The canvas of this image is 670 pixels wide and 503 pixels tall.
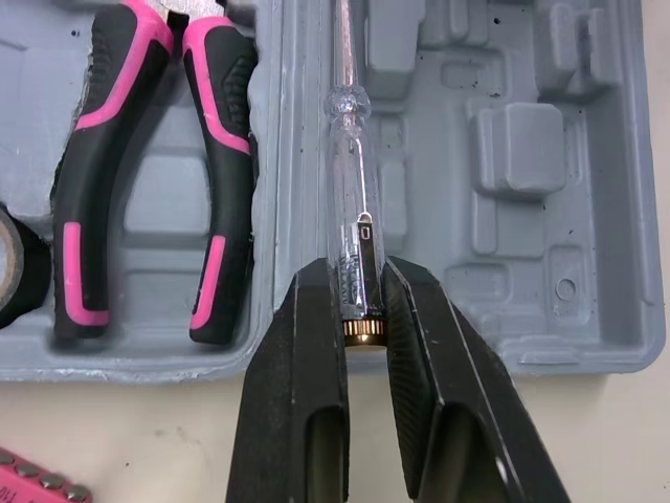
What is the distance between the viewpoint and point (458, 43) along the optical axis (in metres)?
0.14

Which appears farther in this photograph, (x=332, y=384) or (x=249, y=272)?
(x=249, y=272)

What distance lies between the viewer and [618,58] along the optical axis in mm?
141

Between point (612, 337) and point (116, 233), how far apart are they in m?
0.17

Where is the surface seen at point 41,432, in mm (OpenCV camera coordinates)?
(-98, 60, 133)

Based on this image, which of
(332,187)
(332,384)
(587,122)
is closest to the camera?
(332,384)

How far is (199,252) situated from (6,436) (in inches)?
3.48

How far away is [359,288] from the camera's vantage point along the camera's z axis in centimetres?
9.6

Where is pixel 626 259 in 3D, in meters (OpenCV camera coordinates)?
(0.098, 0.004, 0.137)

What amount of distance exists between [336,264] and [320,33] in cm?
7.7

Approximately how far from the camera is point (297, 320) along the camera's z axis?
7.0 cm

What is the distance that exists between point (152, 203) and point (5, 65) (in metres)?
0.07

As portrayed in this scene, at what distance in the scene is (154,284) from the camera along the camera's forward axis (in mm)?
131

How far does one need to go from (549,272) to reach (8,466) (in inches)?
7.16

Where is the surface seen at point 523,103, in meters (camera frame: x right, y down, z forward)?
(0.062, -0.048, 0.135)

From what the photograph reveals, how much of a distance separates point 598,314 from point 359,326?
94 millimetres

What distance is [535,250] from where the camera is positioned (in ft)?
0.45

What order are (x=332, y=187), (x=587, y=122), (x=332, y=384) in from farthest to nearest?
1. (x=587, y=122)
2. (x=332, y=187)
3. (x=332, y=384)

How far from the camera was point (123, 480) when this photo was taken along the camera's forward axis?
0.435ft

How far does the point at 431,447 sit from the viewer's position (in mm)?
61

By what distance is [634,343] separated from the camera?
13.1 centimetres

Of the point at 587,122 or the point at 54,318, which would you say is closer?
the point at 54,318
